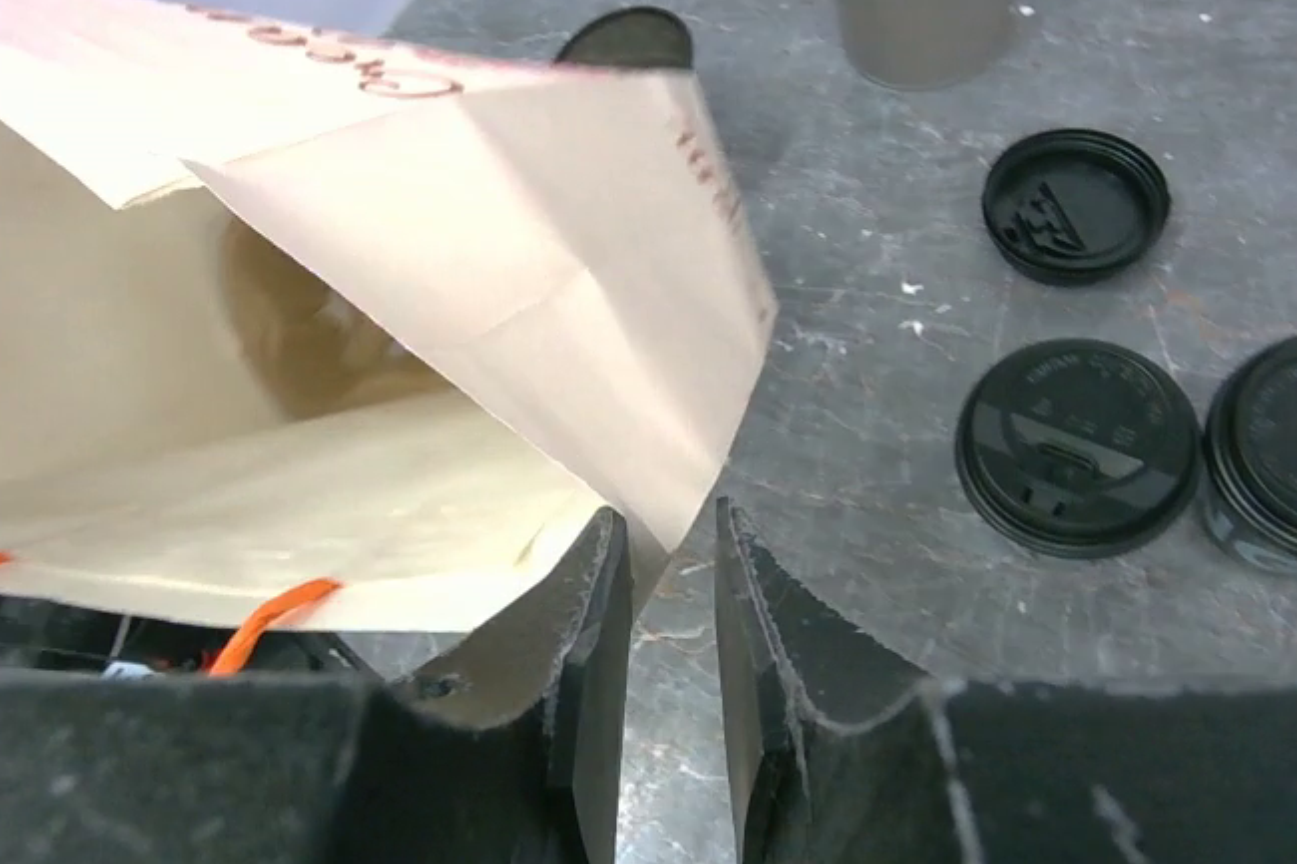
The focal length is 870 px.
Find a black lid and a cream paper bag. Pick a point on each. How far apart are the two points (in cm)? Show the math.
Black lid: at (1078, 426), depth ≈ 33.1 cm
Cream paper bag: at (104, 160), depth ≈ 14.0 cm
Gap across the image ≈ 25.0 cm
Depth gap = 33.1 − 14.0 = 19.1 cm
Straight-line distance = √(gap across the image² + depth gap²) = √(25.0² + 19.1²) = 31.5 cm
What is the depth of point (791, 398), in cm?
48.3
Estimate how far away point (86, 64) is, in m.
0.160
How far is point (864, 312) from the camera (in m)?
0.488
